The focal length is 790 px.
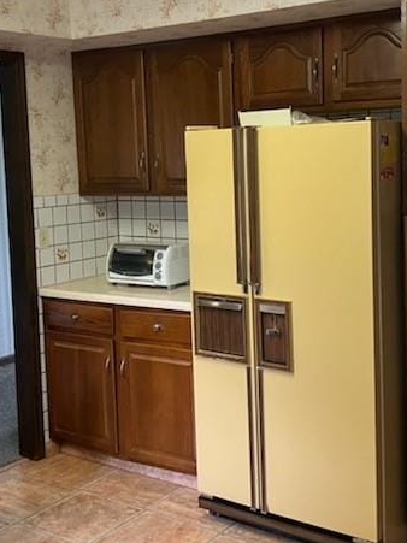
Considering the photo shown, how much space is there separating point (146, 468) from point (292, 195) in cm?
171

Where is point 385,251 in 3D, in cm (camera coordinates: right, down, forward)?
(67, -8, 293)

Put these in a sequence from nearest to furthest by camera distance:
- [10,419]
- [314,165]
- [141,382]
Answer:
[314,165] → [141,382] → [10,419]

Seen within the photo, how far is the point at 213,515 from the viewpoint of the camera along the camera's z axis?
3.52 m

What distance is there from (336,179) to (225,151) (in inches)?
19.8

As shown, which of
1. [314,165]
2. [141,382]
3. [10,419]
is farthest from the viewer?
[10,419]

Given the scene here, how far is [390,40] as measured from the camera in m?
3.18

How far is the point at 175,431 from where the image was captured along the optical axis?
376 cm

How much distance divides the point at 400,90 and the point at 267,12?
63 centimetres

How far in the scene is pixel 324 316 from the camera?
3.00 metres

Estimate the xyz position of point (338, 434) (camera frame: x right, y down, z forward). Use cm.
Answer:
(51, 61, 304)

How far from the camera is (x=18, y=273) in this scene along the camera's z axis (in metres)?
4.11

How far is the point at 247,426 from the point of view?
329 cm

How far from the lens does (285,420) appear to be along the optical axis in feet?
10.4

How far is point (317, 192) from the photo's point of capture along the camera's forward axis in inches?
115

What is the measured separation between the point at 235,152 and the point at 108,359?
4.42 feet

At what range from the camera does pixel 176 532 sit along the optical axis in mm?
3395

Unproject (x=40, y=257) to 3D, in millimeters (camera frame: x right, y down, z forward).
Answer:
(-857, -77, 4143)

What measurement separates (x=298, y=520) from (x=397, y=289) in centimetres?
101

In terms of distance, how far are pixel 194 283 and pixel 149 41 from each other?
1.32m

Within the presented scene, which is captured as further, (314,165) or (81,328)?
(81,328)

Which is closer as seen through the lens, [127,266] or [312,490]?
[312,490]

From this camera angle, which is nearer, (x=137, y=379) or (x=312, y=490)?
(x=312, y=490)
